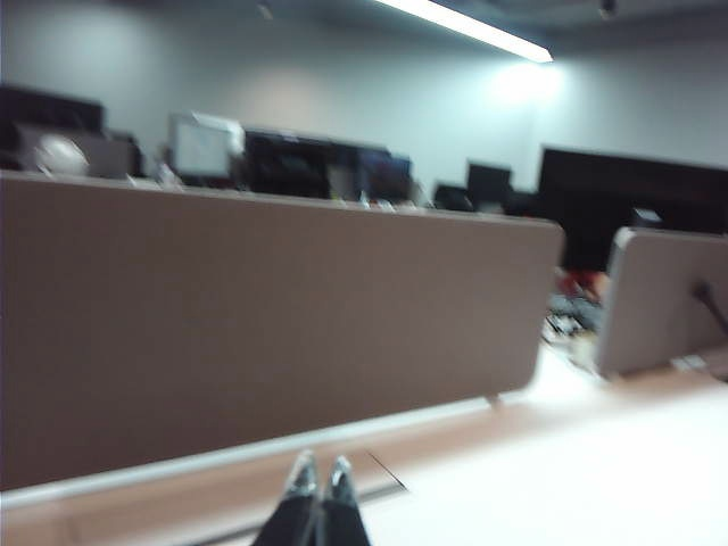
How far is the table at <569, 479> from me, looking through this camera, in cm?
74 cm
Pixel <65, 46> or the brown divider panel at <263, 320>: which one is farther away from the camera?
Pixel <65, 46>
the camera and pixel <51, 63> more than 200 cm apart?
Yes
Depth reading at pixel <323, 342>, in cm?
71 cm
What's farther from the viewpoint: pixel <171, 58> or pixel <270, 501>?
Pixel <171, 58>
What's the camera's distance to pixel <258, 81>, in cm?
453 cm
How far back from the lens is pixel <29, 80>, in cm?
395 cm
